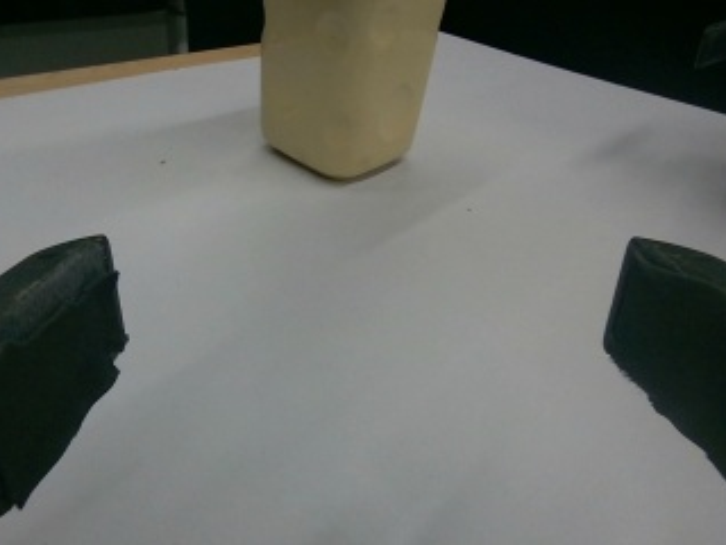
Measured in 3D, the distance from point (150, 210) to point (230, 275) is 68 mm.
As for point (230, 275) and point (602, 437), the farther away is point (230, 275).
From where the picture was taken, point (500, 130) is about 413 mm away.
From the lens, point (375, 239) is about 259 mm away.
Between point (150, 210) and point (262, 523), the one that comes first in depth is point (262, 523).
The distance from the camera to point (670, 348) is 78 mm.
